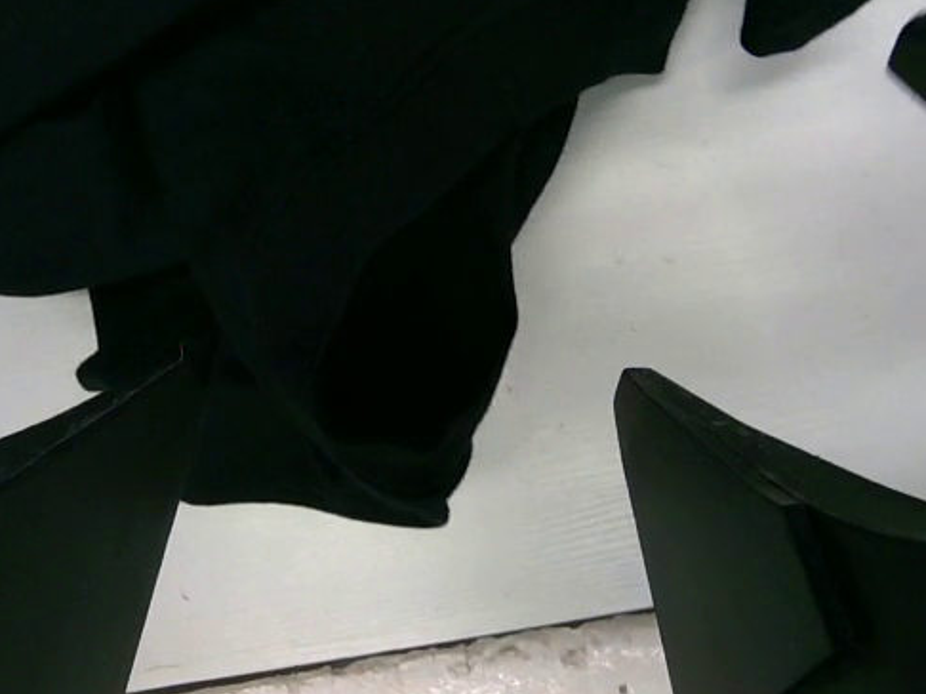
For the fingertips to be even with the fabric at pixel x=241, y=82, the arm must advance 3.5 inches.
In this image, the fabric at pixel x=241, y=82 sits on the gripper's left.
